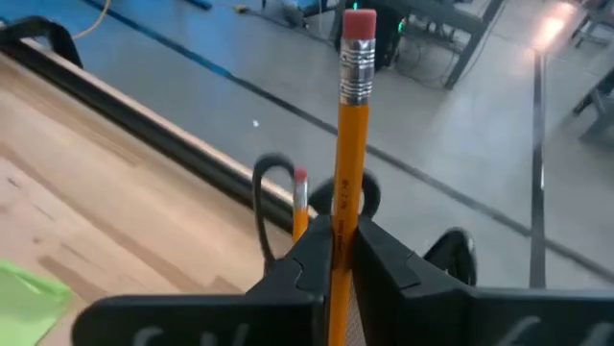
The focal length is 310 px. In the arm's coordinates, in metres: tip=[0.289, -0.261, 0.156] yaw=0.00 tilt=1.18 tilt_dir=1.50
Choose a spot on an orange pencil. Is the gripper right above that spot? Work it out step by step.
Orange pencil: pixel (350, 135)
Where the gripper would land: (342, 225)
Error right in the image ≈ -0.007 m, ignoring height (the point only appears right of the landing spot because of the viewpoint)
Error up in the image ≈ -0.001 m
Image right, in the arm's axes = (cos(yaw), sin(yaw)) = (cos(0.00), sin(0.00)) = (1.000, 0.000)
Image up, in the arm's axes = (-sin(yaw), cos(yaw)) = (0.000, 1.000)
Move = error right × image right + error up × image up = -0.007 × (1.000, 0.000) + (-0.001) × (0.000, 1.000) = (-0.007, -0.001) m
New position = tip + move = (0.289, -0.261) + (-0.007, -0.001) = (0.282, -0.262) m
Distance to move = √((-0.007)² + (-0.001)²) = 0.007 m
Lined up (within 0.02 m)? 0.007 < 0.02, so yes
